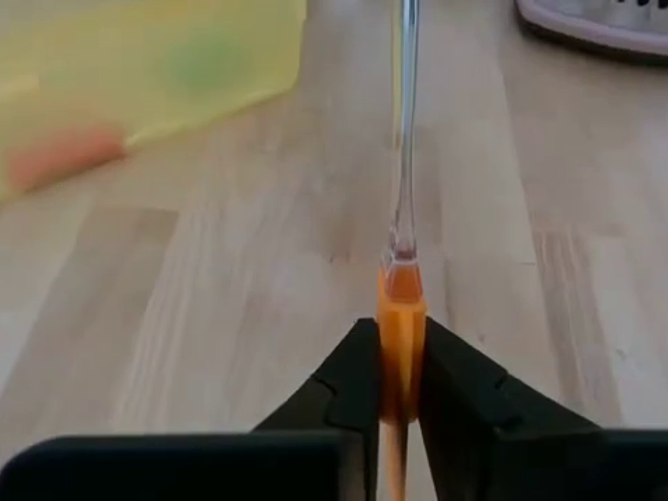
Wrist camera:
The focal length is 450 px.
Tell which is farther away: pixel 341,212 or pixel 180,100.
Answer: Pixel 180,100.
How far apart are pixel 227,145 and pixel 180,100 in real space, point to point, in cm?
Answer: 4.7 cm.
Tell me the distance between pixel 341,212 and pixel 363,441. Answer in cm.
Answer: 19.5 cm.
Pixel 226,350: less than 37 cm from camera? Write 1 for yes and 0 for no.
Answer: 1
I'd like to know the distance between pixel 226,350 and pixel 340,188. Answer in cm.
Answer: 10.9 cm.
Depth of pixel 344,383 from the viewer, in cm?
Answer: 7.2 cm.
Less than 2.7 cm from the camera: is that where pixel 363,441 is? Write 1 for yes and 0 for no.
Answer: 0
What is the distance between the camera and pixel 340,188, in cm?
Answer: 25.7 cm.
